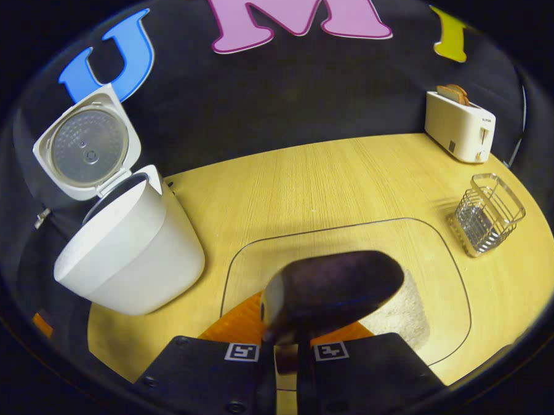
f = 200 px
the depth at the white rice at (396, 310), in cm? Somewhere near 18.6 centimetres.
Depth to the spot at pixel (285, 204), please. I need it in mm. It's about 393 millimetres away.
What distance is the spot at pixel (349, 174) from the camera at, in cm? 40.6 centimetres from the camera.
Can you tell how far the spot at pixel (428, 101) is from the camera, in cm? 35.6 centimetres from the camera.
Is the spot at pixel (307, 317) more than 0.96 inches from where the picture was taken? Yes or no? Yes
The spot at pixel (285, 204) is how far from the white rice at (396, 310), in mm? Roughly 291 millimetres in a straight line.
